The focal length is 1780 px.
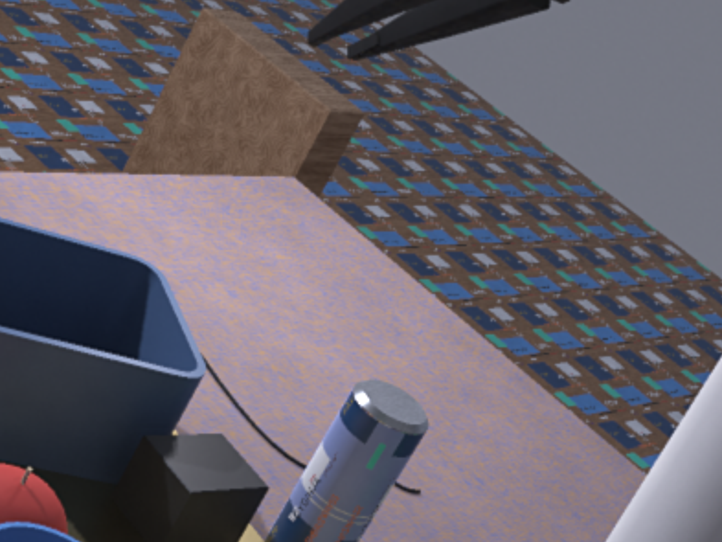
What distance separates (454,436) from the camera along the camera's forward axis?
1440 mm

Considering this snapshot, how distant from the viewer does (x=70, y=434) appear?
1.096 metres

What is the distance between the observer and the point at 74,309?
1.217 m

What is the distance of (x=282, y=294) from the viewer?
1.514m

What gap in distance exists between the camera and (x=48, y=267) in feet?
3.912

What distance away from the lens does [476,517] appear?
1338 mm
